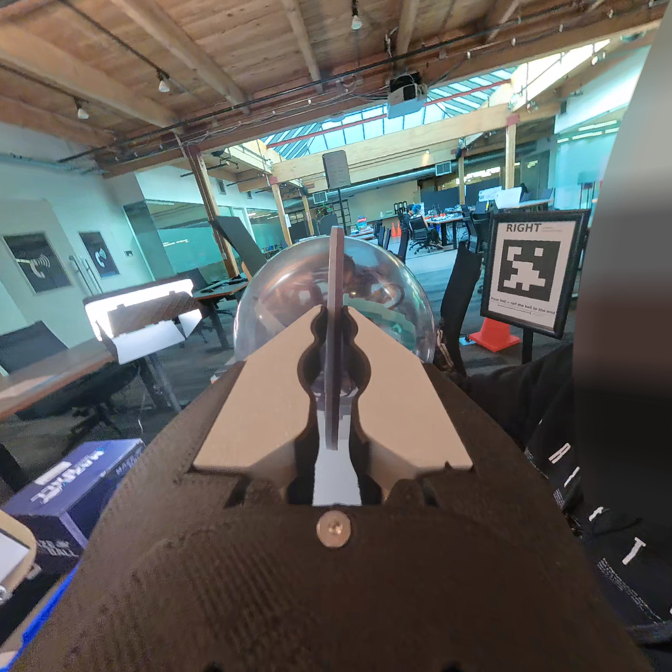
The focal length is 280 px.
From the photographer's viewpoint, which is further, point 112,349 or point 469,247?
point 469,247

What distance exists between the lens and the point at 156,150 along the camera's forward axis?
4.988 meters

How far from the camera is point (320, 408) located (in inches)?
6.31

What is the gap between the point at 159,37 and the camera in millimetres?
2692

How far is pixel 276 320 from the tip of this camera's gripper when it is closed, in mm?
34

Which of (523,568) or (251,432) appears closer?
(523,568)

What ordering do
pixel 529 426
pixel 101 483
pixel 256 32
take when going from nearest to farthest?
pixel 529 426, pixel 101 483, pixel 256 32

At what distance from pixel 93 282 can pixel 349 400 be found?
20.628 ft

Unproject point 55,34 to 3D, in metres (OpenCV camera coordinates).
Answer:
(-2.767, -2.974, 2.784)

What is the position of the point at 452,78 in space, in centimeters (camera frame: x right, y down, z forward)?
(178.7, -394.0, 431.5)

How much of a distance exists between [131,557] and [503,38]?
633.0 centimetres

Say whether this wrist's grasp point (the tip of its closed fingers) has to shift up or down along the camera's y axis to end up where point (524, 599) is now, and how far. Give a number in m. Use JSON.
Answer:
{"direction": "down", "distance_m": 0.054}

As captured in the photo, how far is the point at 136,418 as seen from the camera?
250.4 cm

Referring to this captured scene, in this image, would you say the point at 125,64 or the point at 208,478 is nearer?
the point at 208,478

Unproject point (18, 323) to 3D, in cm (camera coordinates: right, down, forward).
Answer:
(-430.9, -16.8, 382.1)

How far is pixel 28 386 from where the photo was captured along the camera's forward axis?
1569 mm

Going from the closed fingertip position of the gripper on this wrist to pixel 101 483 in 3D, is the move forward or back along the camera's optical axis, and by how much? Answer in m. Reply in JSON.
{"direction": "forward", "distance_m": 0.370}

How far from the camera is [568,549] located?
0.168ft

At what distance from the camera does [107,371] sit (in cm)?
206.4

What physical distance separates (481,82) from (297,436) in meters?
7.166

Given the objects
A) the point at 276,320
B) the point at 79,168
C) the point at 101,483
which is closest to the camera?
the point at 276,320

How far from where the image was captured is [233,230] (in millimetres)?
1371

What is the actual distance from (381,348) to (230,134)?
6.278 metres

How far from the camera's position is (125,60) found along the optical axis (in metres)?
3.307

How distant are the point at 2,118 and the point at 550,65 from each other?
7987 mm

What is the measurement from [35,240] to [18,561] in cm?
555.7

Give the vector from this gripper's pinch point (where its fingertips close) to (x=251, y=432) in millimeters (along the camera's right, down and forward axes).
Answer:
(-22, 39, -81)
